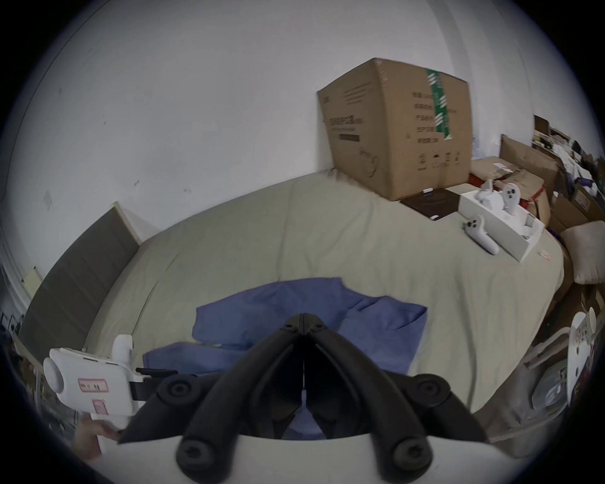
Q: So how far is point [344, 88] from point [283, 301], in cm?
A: About 79.1 centimeters.
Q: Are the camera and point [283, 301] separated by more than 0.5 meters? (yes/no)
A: No.
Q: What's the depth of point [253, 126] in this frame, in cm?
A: About 82.8 centimeters.
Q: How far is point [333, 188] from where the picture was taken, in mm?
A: About 751 millimeters.
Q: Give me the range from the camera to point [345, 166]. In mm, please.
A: About 863 millimeters.
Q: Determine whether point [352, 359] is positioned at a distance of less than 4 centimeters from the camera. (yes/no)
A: No.
